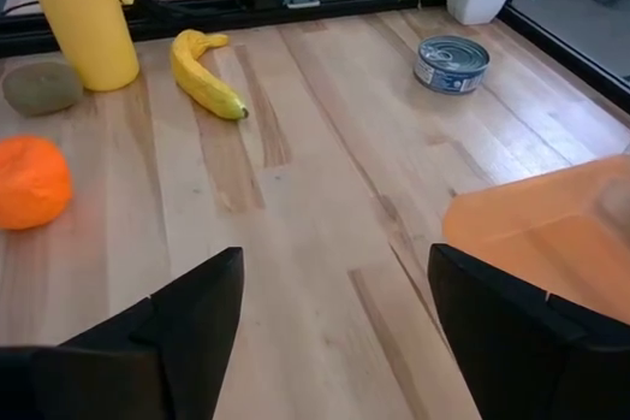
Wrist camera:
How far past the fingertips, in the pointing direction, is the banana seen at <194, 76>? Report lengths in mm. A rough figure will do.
348
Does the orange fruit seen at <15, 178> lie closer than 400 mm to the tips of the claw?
yes
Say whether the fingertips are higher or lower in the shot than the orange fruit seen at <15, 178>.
lower
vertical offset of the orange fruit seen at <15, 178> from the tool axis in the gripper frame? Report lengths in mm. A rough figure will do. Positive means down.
31
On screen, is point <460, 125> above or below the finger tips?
above
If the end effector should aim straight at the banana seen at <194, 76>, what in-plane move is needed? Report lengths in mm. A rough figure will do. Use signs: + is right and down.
-135, -31
